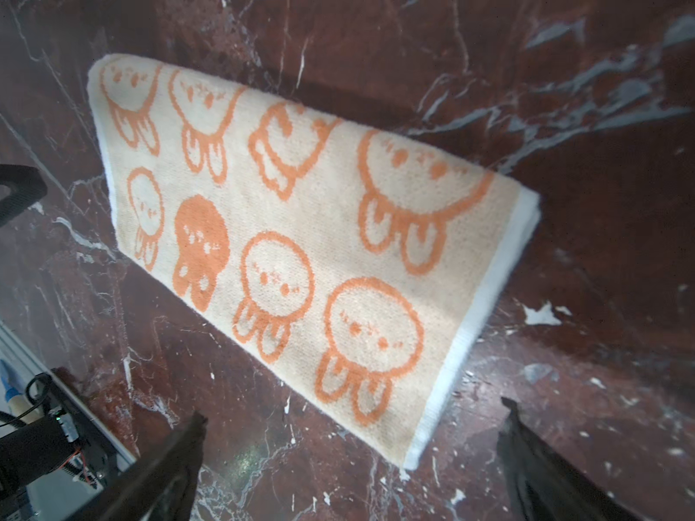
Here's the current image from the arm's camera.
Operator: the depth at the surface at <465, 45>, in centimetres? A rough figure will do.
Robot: 11 centimetres
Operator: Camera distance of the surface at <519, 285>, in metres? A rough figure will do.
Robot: 0.12 metres
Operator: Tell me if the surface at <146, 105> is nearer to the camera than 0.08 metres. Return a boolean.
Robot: false
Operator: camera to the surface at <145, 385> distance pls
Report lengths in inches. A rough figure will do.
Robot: 11 inches
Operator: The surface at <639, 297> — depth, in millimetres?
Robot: 101 millimetres
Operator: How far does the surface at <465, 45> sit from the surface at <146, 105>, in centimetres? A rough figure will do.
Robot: 17 centimetres
